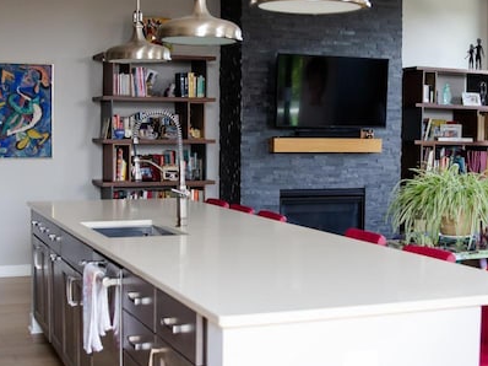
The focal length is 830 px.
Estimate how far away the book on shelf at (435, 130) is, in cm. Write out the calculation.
Edge pixels: (423, 123), (447, 123)
Physical size ≈ 25.1 cm
Size in pixels = 447 - 423 = 24 px
Distance from the camera = focal length · physical size / size in pixels = 830 · 25.1 / 24 = 868.0 cm
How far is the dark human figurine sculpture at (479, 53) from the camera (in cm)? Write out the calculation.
Edge pixels: (479, 38), (479, 69)
Physical size ≈ 35.6 cm
Size in pixels = 69 - 38 = 31 px
Distance from the camera = focal length · physical size / size in pixels = 830 · 35.6 / 31 = 953.2 cm
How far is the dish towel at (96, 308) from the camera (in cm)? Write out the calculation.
Edge pixels: (96, 263), (97, 352)
Physical size ≈ 35.0 cm
Size in pixels = √((97 - 96)² + (352 - 263)²) = 89 px
Distance from the camera = focal length · physical size / size in pixels = 830 · 35.0 / 89 = 326.4 cm
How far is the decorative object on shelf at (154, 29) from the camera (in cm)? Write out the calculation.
Edge pixels: (155, 16), (155, 42)
Physical size ≈ 24.7 cm
Size in pixels = 42 - 16 = 26 px
Distance from the camera = focal length · physical size / size in pixels = 830 · 24.7 / 26 = 788.5 cm
